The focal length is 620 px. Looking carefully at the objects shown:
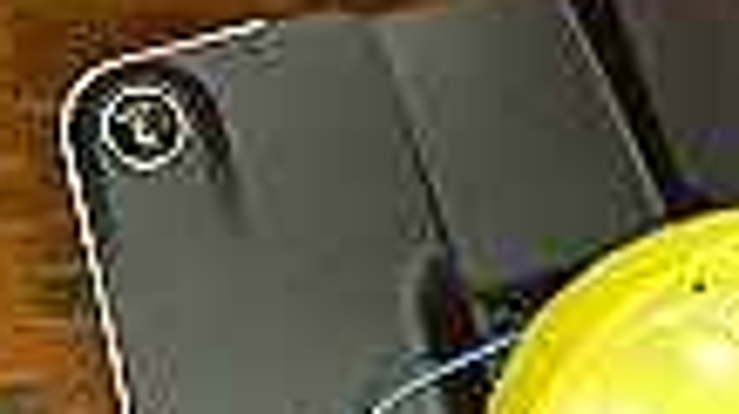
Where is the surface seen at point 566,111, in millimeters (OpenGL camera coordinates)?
(160, 77, -504)

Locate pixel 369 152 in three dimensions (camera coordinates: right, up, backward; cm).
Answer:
(0.0, 3.8, -43.6)

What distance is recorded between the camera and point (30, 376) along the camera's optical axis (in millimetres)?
625

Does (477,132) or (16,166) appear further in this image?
(16,166)

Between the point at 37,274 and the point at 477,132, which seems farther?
the point at 37,274

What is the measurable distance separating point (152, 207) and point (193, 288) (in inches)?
2.42

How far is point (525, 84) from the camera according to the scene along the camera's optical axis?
50.7 centimetres

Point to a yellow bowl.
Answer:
(722, 376)

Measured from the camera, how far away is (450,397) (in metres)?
0.40

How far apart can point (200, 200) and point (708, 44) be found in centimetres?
41.1

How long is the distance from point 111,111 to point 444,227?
0.25m

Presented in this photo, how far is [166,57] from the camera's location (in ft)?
1.41

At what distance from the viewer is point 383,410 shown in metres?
0.38

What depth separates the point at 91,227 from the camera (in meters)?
0.41

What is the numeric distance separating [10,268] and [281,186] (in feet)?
1.26

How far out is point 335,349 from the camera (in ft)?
1.32

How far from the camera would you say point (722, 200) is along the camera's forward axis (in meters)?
0.47
